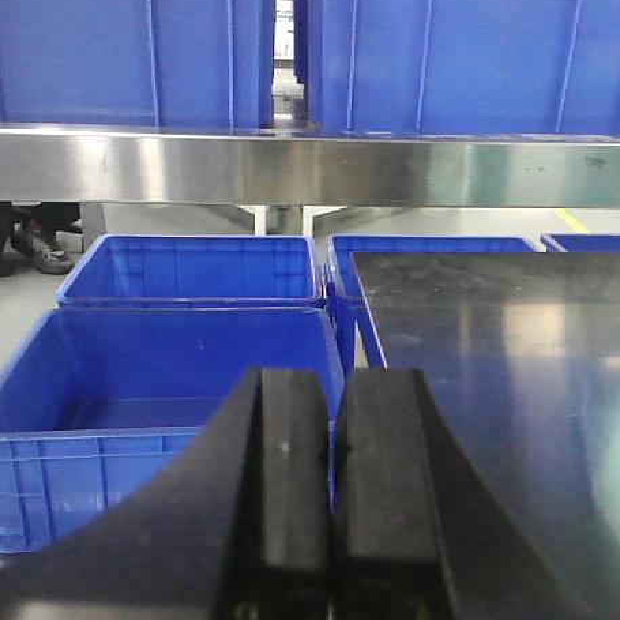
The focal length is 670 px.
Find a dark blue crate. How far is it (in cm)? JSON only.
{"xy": [127, 271], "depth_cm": 126.5}
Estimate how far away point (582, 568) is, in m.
0.289
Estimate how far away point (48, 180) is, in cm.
55.7
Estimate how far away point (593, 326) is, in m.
0.494
